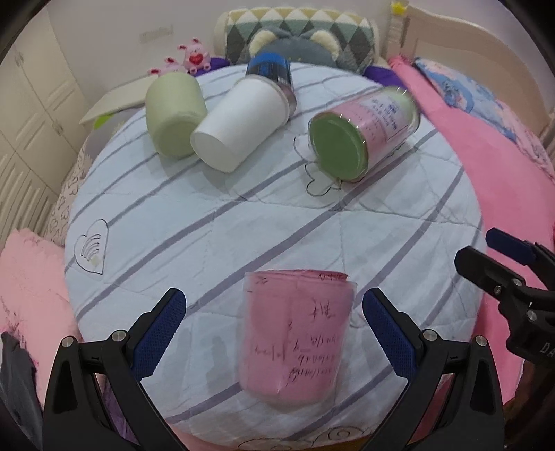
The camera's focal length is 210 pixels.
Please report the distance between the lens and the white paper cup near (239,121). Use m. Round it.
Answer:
0.17 m
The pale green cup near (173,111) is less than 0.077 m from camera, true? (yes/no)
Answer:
no
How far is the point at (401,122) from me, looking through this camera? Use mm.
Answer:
159 mm
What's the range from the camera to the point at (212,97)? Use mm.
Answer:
274 mm
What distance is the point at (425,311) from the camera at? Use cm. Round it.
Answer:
13 cm
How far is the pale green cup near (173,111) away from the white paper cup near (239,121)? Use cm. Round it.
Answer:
7 cm
